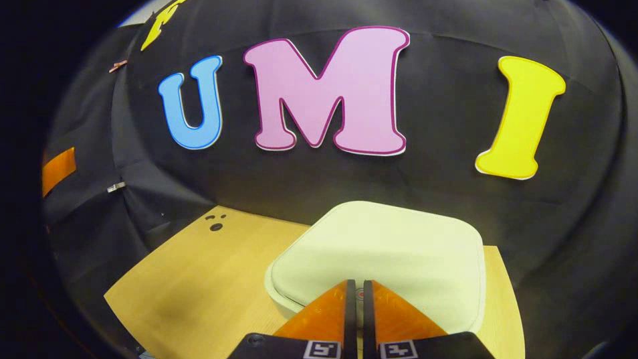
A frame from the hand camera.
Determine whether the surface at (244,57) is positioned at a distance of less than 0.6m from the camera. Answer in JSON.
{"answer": true}
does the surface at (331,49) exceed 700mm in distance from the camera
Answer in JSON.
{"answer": false}
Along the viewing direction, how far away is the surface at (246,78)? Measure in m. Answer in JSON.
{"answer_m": 0.444}
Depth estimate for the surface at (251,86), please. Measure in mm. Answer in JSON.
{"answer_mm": 454}
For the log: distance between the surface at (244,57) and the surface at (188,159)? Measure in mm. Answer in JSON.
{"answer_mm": 496}
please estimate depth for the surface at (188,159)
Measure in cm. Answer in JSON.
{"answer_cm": 71.5}
